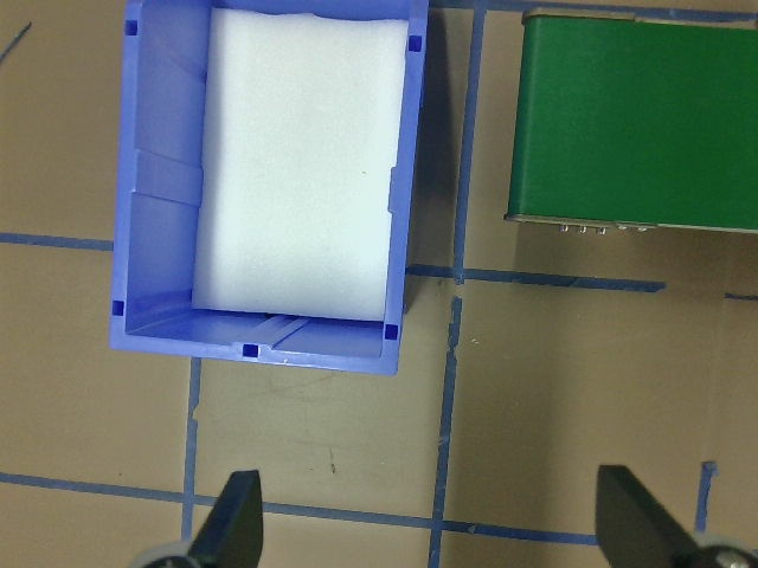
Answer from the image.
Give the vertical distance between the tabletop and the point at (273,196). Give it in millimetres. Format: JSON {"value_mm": 33}
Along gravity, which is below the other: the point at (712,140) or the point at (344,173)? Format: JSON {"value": "point at (344,173)"}
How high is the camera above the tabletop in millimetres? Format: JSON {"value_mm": 501}
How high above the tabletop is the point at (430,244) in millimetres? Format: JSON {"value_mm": 0}
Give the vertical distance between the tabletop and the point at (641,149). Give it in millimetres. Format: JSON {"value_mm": 70}
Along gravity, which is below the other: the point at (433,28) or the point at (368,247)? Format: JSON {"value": "point at (433,28)"}
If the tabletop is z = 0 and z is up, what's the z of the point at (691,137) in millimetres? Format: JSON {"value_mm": 69}
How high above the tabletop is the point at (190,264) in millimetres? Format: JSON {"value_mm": 42}
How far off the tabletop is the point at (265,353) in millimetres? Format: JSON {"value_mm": 140}
